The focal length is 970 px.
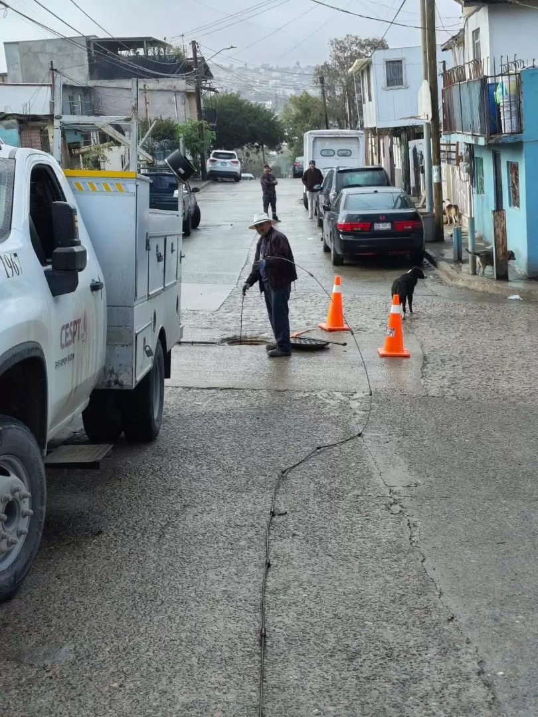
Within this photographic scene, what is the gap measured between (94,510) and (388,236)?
1490cm

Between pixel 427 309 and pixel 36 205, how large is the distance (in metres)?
10.4

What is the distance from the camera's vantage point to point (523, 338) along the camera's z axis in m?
13.0

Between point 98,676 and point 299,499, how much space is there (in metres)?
2.65

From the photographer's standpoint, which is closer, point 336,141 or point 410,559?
point 410,559

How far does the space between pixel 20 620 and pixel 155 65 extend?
7141 centimetres

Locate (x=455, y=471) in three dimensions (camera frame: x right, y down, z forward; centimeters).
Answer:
(135, 81, 704)

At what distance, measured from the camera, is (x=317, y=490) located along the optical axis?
658 centimetres

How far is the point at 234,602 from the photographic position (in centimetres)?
468

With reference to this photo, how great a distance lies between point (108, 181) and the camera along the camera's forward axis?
651 cm

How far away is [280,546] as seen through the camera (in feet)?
18.0

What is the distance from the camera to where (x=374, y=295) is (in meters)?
17.1

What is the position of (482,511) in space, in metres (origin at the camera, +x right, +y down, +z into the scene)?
(1.34, 0.96, 6.09)

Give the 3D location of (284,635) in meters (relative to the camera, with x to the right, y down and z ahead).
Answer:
(0.07, 1.22, 4.31)

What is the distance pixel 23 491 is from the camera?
455cm

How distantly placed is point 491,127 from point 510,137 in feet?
2.20

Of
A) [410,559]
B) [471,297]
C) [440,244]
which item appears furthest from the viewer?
[440,244]

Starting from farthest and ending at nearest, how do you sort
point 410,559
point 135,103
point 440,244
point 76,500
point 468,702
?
point 440,244
point 135,103
point 76,500
point 410,559
point 468,702

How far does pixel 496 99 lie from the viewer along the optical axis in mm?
18422

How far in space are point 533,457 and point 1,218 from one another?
14.5 ft

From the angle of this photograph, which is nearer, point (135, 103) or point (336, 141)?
point (135, 103)

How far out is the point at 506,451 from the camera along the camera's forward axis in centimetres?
762

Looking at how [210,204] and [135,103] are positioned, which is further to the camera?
[210,204]
